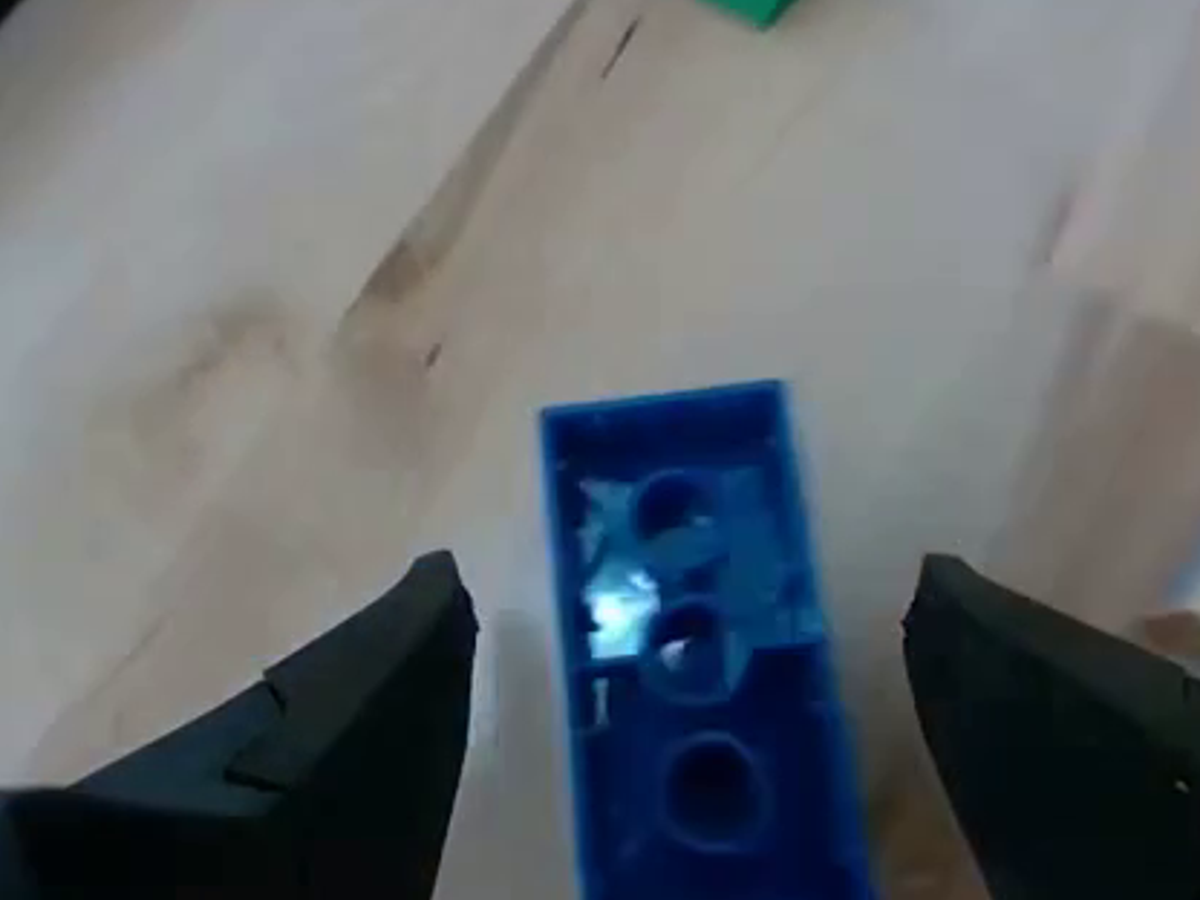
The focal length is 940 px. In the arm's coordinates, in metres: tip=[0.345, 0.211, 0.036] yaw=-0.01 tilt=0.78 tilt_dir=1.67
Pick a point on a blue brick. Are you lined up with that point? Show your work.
Blue brick: at (696, 650)
Where the gripper would land if it went straight down: (687, 613)
Gap right in the picture ≈ 0.001 m
Gap up in the picture ≈ -0.004 m
Picture right, in the arm's axes = (cos(yaw), sin(yaw)) = (cos(-0.01), sin(-0.01)) = (1.000, -0.010)
Picture up, in the arm's axes = (-sin(yaw), cos(yaw)) = (0.010, 1.000)
Move = gap right × picture right + gap up × picture up = 0.001 × (1.000, -0.010) + (-0.004) × (0.010, 1.000) = (0.001, -0.004) m
Target = tip + move = (0.345, 0.211) + (0.001, -0.004) = (0.346, 0.207) m
Length of the move = √(0.001² + (-0.004)²) = 0.004 m
Lined up (within 0.02 m)? 0.004 < 0.02, so yes
